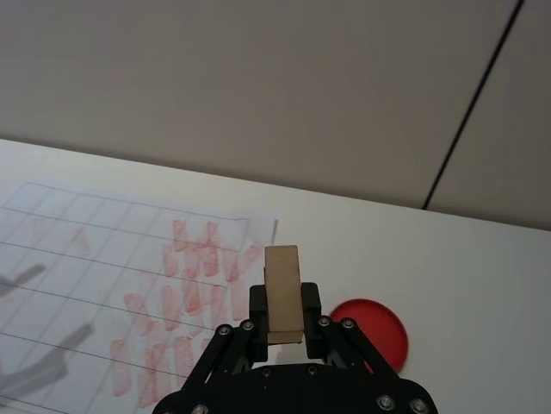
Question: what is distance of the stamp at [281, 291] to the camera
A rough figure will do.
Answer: 6 in.

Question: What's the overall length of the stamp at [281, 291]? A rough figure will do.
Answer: 2 in.

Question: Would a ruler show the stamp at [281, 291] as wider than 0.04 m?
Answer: No.

